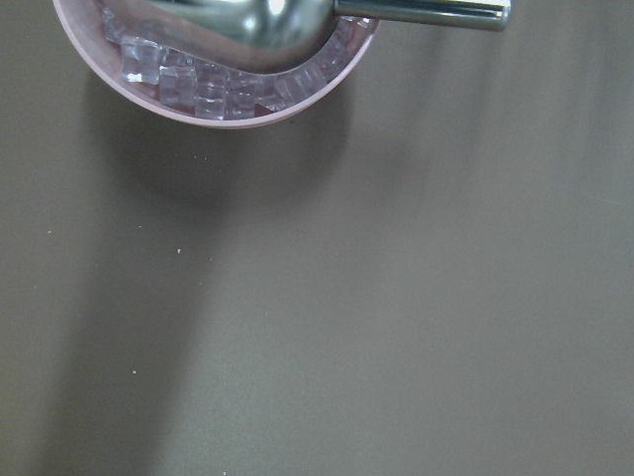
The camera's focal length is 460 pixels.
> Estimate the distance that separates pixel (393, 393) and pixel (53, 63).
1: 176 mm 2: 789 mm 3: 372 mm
3
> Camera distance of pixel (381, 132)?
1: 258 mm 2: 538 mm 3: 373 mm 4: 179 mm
3
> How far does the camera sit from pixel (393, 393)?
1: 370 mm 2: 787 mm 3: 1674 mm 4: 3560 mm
1
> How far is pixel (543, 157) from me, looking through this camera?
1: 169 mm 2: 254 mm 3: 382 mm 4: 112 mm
3
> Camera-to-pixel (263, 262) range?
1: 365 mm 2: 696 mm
1
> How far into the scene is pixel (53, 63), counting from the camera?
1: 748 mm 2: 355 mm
2
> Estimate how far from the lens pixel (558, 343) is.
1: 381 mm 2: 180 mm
1
